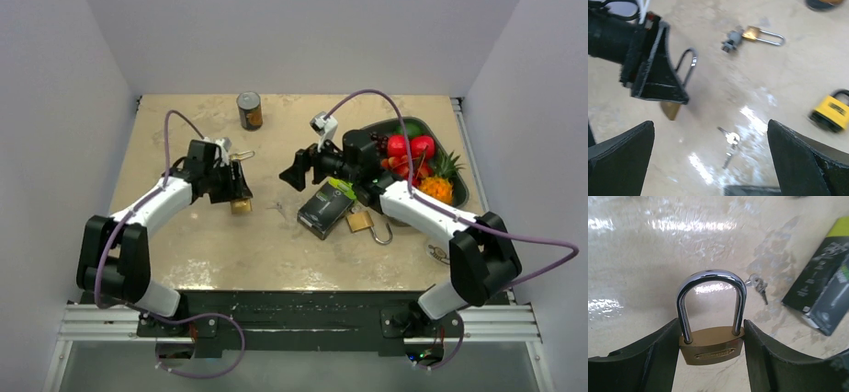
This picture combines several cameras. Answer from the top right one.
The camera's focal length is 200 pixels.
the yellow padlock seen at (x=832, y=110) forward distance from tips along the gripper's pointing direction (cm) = 8.5
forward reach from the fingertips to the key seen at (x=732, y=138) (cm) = 8.6
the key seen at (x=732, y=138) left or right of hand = right
